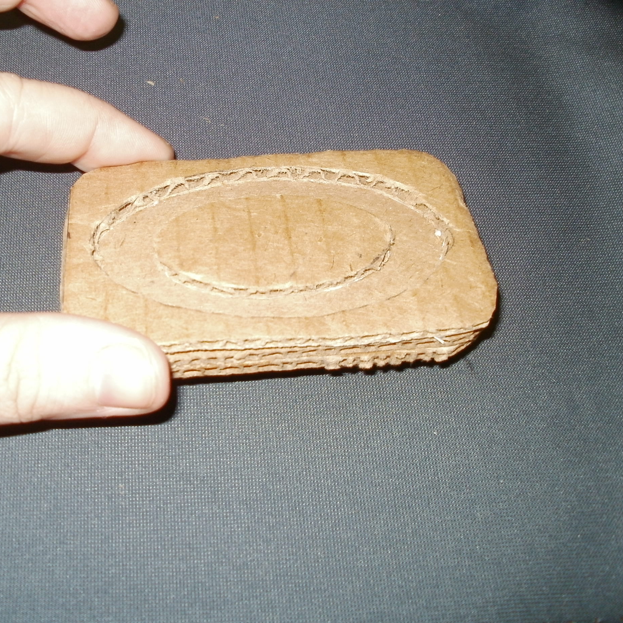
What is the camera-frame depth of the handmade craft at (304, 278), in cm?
19.7
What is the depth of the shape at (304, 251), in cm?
19.7
